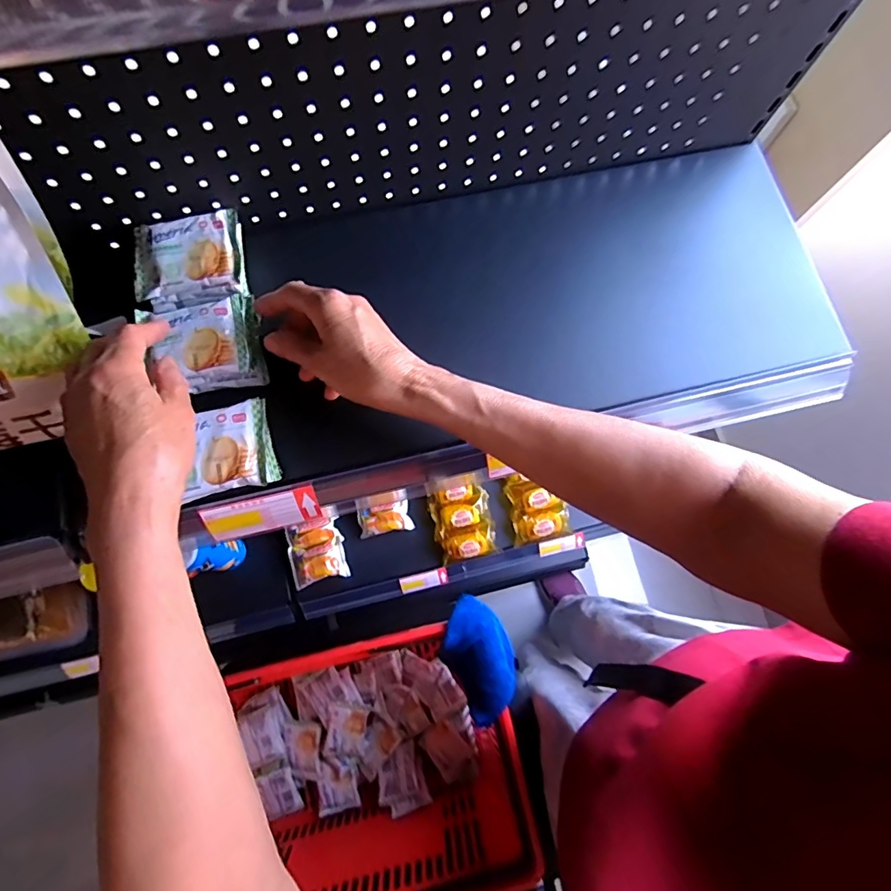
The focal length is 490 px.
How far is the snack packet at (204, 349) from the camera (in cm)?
40.8
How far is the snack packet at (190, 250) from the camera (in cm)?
41.8
